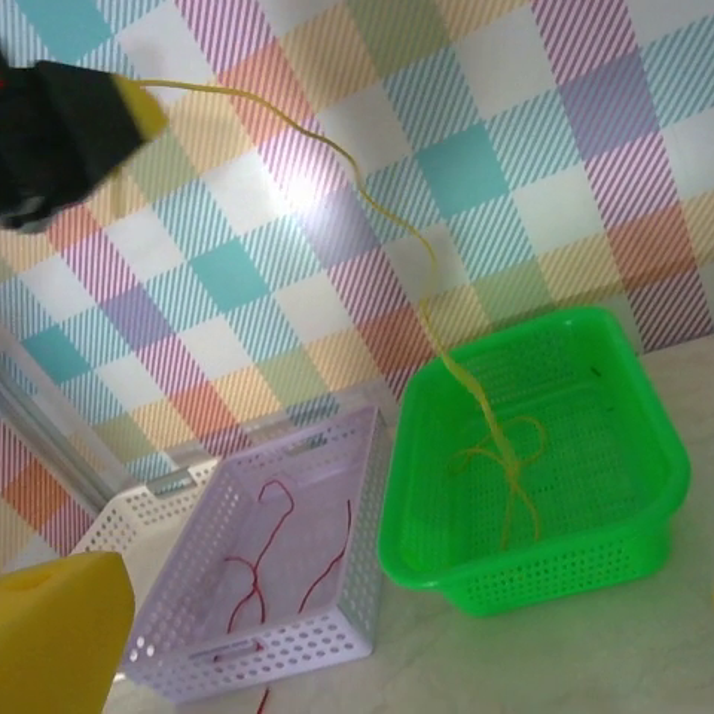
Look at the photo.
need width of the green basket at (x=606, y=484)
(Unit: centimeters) roughly 26.5 cm
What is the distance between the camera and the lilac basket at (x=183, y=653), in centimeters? roughly 52.8 cm
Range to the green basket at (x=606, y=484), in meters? roughly 0.580 m
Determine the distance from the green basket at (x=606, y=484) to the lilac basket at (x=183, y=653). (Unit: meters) roughly 0.429 m
